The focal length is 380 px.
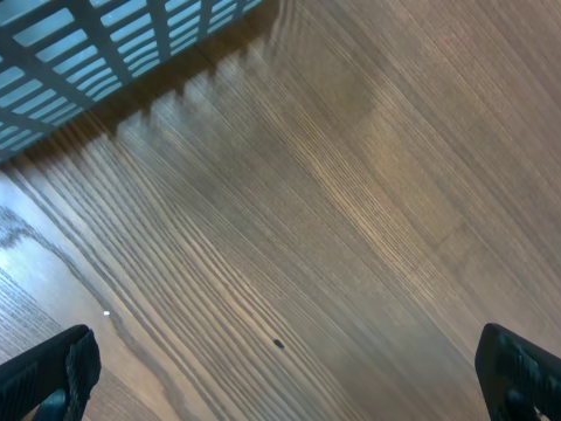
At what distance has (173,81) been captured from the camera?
36.5 centimetres

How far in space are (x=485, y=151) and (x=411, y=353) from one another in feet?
0.795

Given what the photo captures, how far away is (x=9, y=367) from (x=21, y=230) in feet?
1.073

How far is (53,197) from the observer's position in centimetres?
34.7

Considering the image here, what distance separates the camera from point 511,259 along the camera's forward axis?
43.3 centimetres

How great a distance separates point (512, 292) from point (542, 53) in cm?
28.5

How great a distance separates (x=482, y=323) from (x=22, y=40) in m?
0.477

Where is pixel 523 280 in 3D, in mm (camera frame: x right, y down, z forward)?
(285, 82, 436)

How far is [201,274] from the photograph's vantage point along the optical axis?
0.371 meters

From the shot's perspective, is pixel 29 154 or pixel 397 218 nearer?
pixel 29 154

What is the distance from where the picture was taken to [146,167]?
1.186 ft

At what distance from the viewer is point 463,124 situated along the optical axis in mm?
421

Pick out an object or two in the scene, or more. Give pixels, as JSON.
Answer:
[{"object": "pale blue-grey plastic mesh basket", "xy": [55, 59]}]

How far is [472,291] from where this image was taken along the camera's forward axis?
425mm

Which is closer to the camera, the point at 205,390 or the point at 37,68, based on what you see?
the point at 37,68

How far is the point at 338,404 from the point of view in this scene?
1.304 ft

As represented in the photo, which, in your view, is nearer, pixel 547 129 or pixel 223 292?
pixel 223 292

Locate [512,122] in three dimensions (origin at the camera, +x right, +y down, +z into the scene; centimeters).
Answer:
(27.0, -10.2, 43.2)
